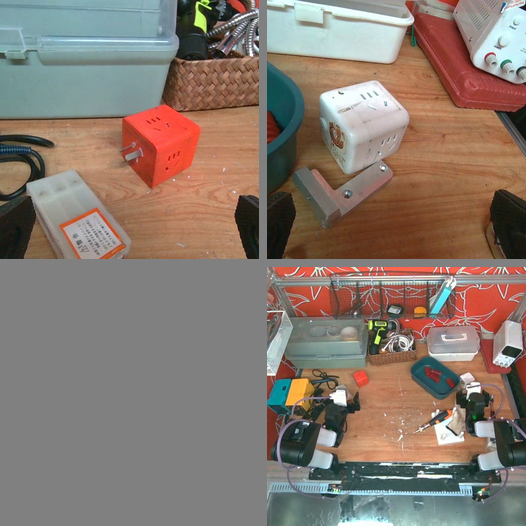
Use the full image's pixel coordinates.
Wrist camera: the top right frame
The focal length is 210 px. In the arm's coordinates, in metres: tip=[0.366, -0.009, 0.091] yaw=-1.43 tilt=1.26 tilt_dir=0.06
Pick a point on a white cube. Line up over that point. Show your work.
White cube: pixel (363, 124)
Going straight down, the gripper lands at: (367, 248)
Offset right in the image ≈ -0.018 m
Offset up in the image ≈ 0.067 m
Image right, in the arm's axes = (cos(yaw), sin(yaw)) = (cos(-1.43), sin(-1.43)) = (0.140, -0.990)
Image up, in the arm's axes = (-sin(yaw), cos(yaw)) = (0.990, 0.140)
Move = offset right × image right + offset up × image up = -0.018 × (0.140, -0.990) + 0.067 × (0.990, 0.140) = (0.064, 0.027) m
Goal = tip + move = (0.366, -0.009) + (0.064, 0.027) = (0.430, 0.018) m
Length of the move = √(0.064² + 0.027²) = 0.069 m
Lined up to begin with (within 0.02 m)? 0.069 ≥ 0.02, so no
